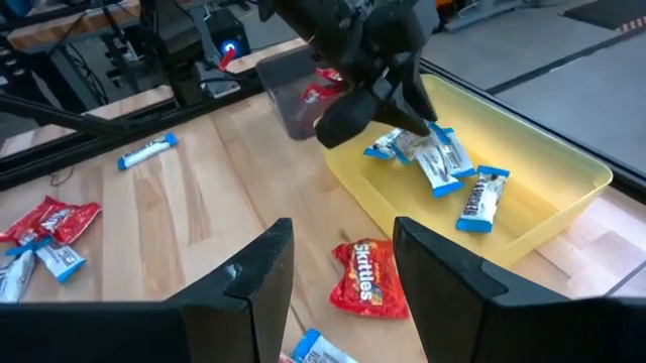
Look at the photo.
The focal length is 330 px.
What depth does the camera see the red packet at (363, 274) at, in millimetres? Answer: roughly 305 millimetres
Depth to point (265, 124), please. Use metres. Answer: roughly 0.538 metres
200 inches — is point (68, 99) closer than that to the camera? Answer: yep
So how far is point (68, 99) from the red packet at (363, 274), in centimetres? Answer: roughly 187.3 centimetres
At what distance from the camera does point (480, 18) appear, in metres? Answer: roughly 2.715 metres
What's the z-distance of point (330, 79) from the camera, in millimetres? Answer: roughly 542 millimetres
